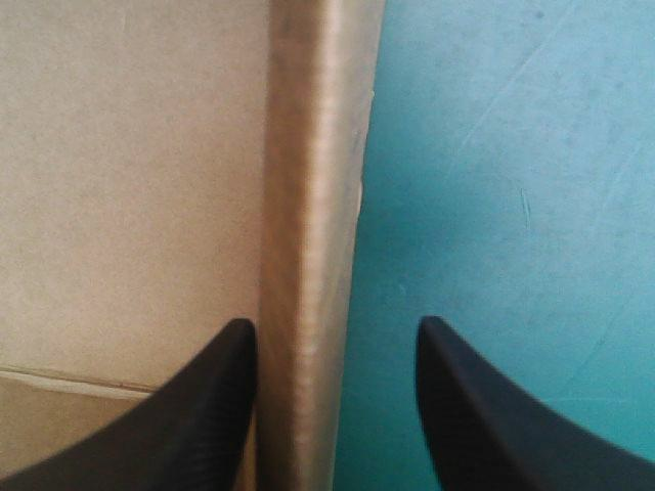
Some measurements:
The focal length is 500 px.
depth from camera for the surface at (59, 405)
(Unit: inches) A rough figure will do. about 8 inches
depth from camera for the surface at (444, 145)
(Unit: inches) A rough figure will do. about 6 inches
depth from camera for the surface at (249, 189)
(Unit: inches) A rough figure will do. about 6 inches
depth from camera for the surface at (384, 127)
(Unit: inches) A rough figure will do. about 6 inches
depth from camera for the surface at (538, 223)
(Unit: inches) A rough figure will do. about 6 inches
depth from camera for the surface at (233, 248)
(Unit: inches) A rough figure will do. about 7 inches
